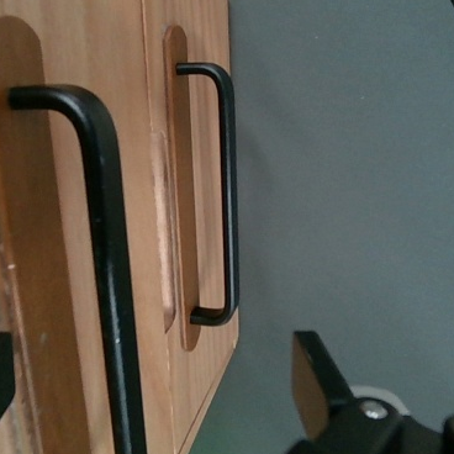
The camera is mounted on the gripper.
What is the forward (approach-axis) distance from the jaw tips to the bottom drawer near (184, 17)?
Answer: Around 16.3 centimeters.
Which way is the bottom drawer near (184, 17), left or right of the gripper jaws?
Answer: Right.
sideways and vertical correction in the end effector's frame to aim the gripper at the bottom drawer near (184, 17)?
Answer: Right 1.3 centimeters, up 13.4 centimeters.
